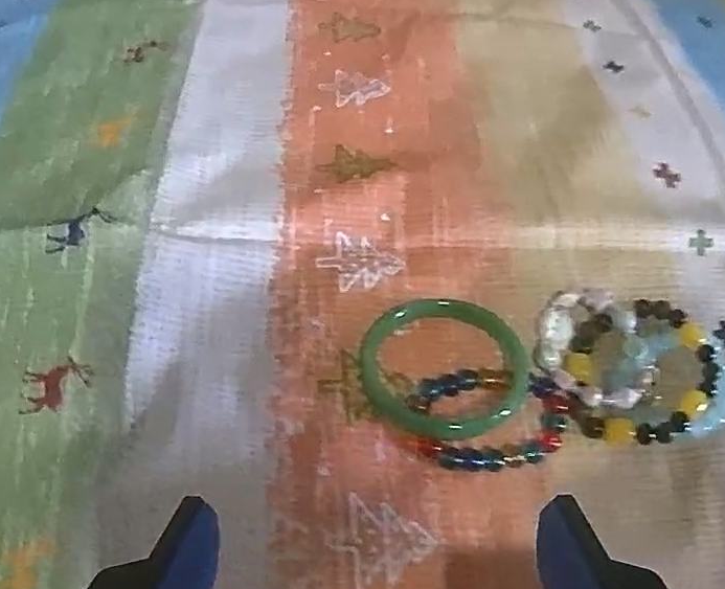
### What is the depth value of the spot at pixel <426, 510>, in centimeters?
24.3 centimeters

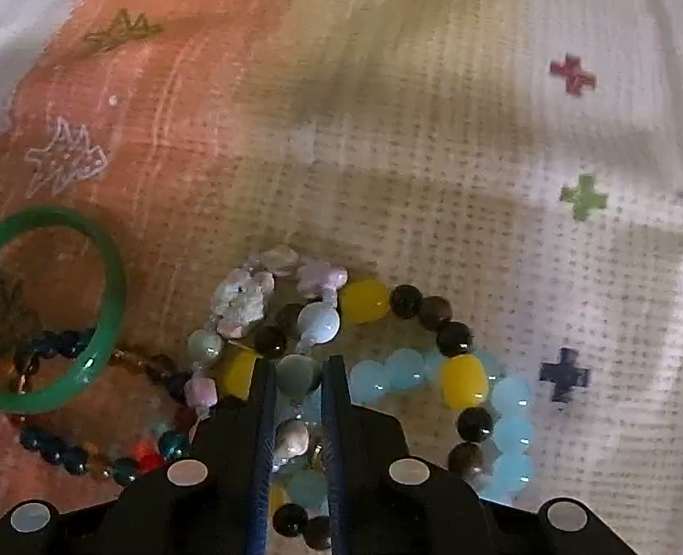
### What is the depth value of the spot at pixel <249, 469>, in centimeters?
7.7 centimeters

